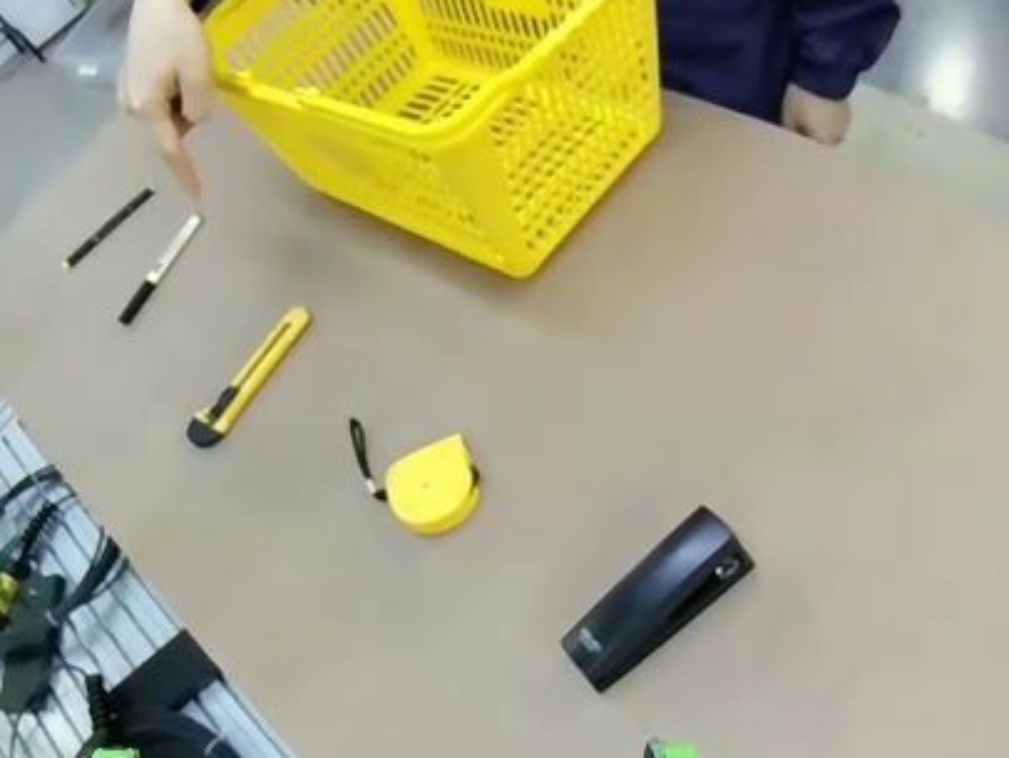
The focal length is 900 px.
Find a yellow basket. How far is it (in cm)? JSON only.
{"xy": [443, 58], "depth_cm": 82.1}
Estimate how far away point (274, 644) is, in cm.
61.2
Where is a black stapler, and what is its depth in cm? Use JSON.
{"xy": [697, 560], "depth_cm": 46.5}
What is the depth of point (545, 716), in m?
0.51
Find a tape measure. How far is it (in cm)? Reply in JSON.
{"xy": [433, 485], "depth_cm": 59.1}
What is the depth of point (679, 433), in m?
0.56
